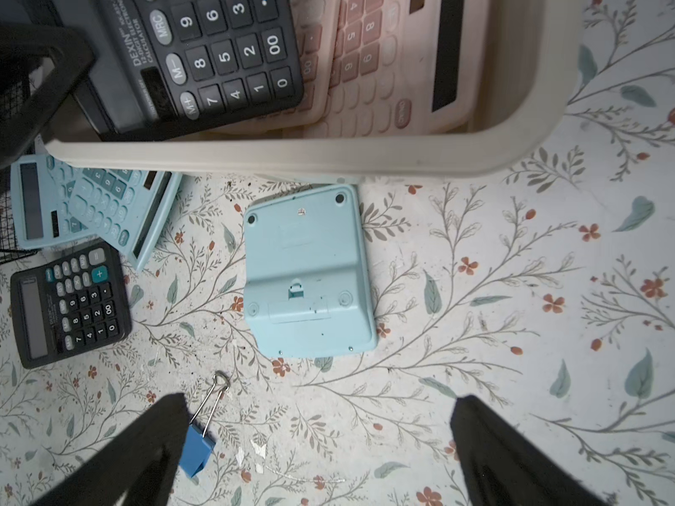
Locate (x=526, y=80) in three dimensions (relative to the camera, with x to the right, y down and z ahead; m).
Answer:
(0.068, -0.058, 0.106)

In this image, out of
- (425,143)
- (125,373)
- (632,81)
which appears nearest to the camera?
(425,143)

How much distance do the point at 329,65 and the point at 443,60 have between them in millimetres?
100

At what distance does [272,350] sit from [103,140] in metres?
0.21

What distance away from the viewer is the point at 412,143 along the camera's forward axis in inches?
4.45

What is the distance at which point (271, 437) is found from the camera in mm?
291

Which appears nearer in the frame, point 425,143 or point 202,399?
point 425,143

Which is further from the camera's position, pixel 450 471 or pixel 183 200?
pixel 183 200

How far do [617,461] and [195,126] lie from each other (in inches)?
14.64

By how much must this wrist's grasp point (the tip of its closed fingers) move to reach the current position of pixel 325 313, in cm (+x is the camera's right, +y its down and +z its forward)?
(-0.6, -0.2, 14.5)

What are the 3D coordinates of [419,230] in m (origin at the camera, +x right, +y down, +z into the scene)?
(0.071, -0.019, 0.254)

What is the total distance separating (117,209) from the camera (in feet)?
1.04

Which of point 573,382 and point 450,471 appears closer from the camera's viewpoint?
point 573,382

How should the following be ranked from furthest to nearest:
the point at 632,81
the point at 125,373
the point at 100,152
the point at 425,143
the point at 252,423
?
1. the point at 125,373
2. the point at 252,423
3. the point at 632,81
4. the point at 100,152
5. the point at 425,143

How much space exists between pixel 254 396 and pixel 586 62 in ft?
1.30

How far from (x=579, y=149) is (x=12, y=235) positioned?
72.9 cm

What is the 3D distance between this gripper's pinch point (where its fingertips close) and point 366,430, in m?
0.20

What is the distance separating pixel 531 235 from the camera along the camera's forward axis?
23.1 centimetres

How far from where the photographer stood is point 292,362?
0.941 ft

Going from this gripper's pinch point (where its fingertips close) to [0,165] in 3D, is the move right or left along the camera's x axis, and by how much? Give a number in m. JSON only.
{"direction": "left", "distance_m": 0.168}

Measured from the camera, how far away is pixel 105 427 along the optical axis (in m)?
0.36

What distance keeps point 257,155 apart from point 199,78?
0.10m

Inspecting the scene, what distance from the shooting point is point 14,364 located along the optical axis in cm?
41.4

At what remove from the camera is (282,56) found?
186 mm

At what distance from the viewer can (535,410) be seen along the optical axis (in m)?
0.23

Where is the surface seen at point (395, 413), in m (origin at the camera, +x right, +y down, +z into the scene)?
(0.051, 0.133, 0.258)

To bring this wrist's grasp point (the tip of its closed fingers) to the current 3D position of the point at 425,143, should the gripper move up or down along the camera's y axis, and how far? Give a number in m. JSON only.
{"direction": "up", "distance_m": 0.089}
